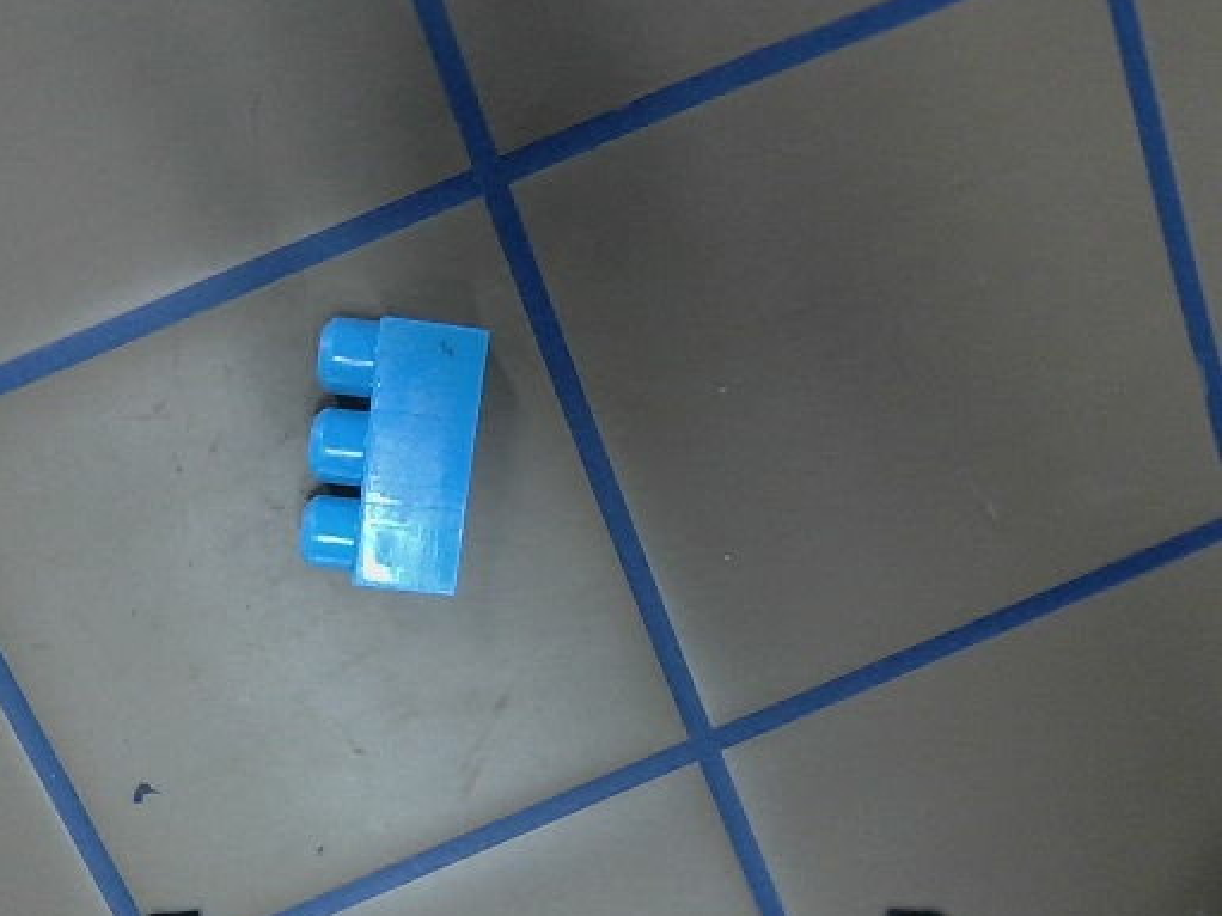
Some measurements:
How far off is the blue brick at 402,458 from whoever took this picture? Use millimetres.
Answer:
Roughly 398 mm.
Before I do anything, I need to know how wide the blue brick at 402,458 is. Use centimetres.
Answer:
Roughly 5.9 cm.
